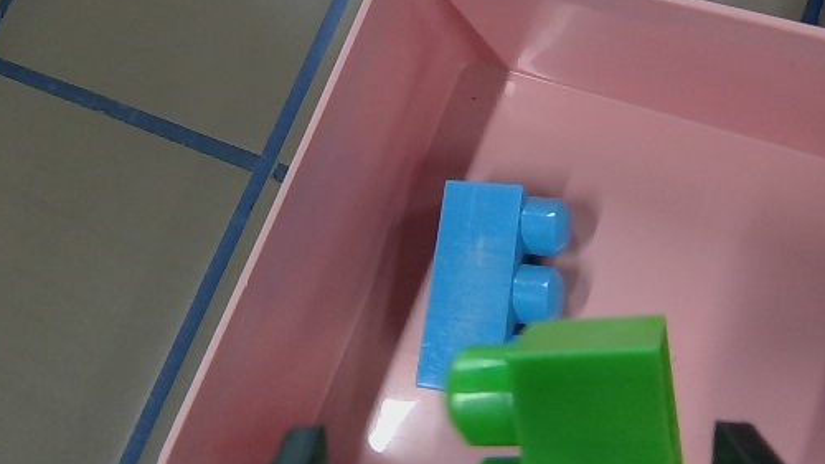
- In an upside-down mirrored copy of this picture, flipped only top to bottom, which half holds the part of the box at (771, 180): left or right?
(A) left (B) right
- (B) right
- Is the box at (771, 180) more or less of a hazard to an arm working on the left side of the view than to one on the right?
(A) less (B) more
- (A) less
